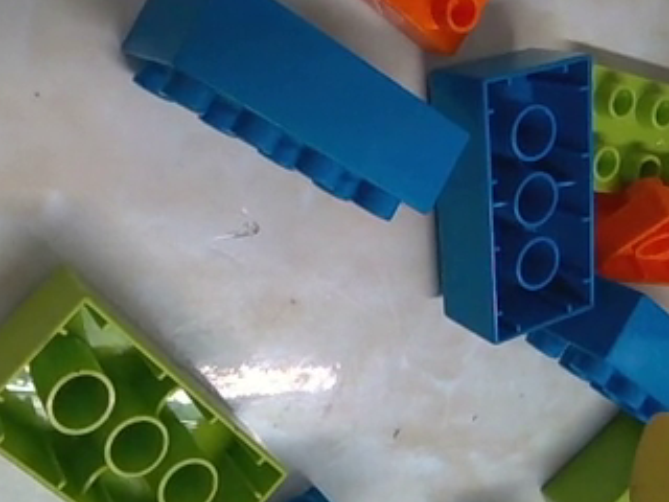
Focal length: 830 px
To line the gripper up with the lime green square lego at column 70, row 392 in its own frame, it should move 3.0 centimetres left and 4.0 centimetres down.
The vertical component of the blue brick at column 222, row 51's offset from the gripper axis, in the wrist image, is 2.5 centimetres up.
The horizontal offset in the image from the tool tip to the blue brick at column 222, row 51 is 0.1 centimetres left.
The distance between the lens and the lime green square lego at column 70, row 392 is 15.9 centimetres.
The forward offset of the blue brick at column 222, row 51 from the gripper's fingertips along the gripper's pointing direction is 6.5 centimetres.
